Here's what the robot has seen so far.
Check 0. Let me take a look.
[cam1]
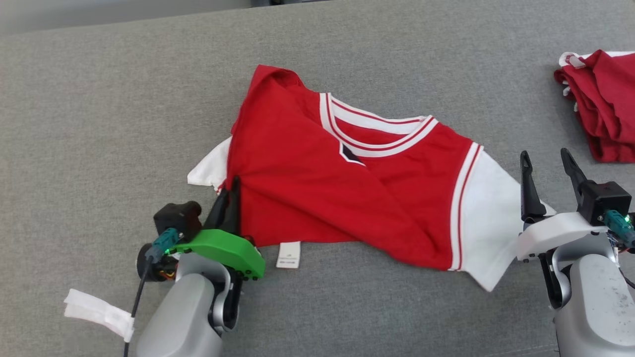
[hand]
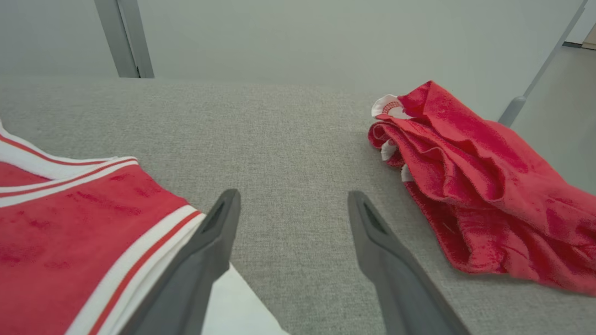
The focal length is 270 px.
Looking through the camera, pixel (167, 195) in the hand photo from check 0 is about 167 mm away.
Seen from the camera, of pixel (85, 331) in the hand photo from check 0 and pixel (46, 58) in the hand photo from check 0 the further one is pixel (46, 58) in the hand photo from check 0.
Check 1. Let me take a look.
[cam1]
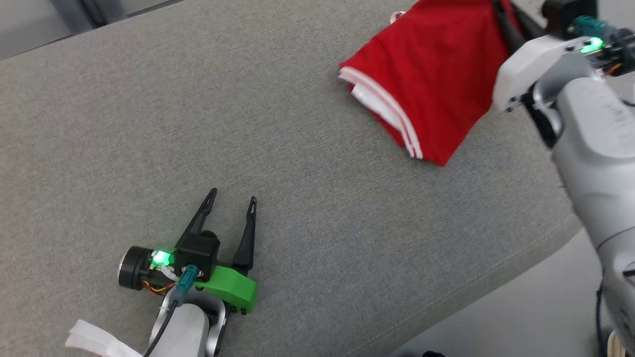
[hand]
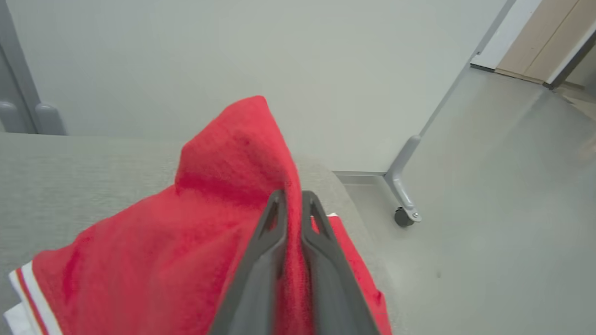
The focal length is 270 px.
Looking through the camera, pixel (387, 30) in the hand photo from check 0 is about 597 mm away.
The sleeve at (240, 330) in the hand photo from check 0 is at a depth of 119 mm.
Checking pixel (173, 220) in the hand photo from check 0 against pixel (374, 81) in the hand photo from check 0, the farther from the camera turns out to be pixel (374, 81) in the hand photo from check 0.
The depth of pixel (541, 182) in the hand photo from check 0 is 151 mm.
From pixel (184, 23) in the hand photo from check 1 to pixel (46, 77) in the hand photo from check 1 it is 295 mm.
